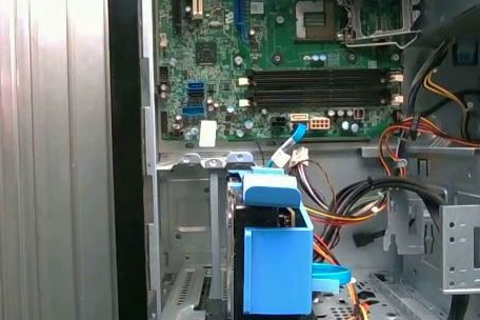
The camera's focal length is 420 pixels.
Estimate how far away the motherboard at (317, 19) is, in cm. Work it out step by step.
True size: about 24.8 cm
Edge pixels: (158, 23), (415, 18)
Apparent size = sqrt((415 - 158)^2 + (23 - 18)^2) = 257 px
Distance = focal length * true size / apparent size = 420 * 24.8 / 257 = 40.5 cm
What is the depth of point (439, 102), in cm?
42.5
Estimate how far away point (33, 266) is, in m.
0.44
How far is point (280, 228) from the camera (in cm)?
12.6
